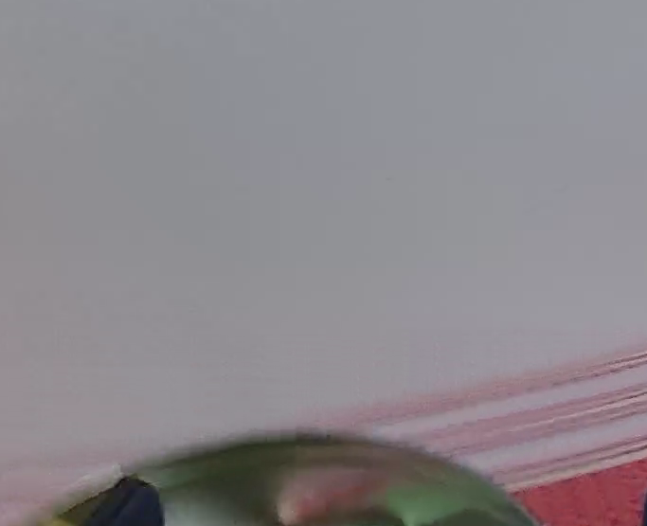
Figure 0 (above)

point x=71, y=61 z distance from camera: 0.349 metres.
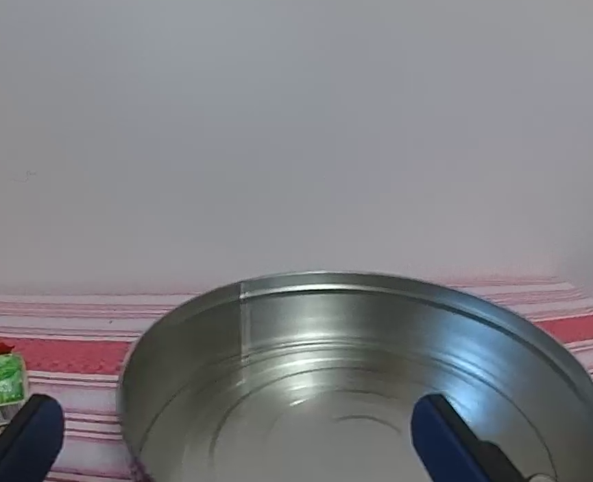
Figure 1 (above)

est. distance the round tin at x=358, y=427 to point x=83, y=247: 0.337 metres.
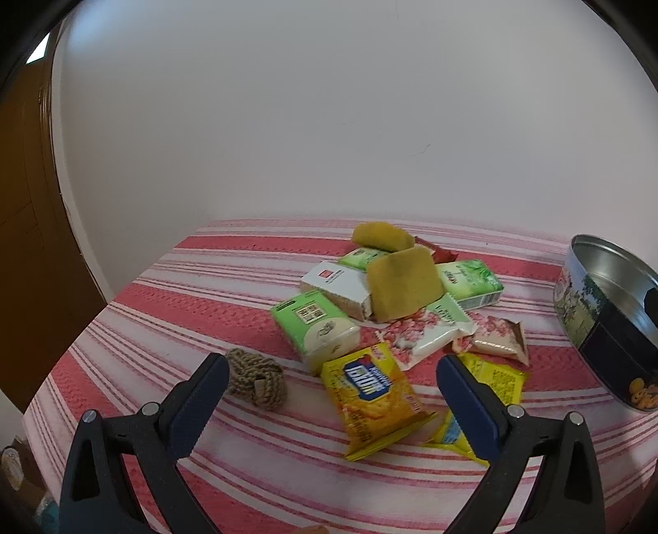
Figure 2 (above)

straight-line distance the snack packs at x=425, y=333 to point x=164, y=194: 0.633 metres.
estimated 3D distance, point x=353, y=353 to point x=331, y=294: 0.063 metres.
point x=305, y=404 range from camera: 0.165 metres.
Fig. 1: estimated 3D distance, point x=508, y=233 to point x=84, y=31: 0.543 metres.
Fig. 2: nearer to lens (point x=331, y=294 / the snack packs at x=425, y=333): The snack packs at x=425, y=333.
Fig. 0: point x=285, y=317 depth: 0.386 metres.
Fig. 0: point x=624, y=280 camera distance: 0.352 metres.
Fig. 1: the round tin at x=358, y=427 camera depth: 0.249 metres.
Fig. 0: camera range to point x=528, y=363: 0.377 metres.
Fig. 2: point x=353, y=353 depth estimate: 0.187 metres.
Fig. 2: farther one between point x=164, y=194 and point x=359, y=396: Point x=164, y=194.
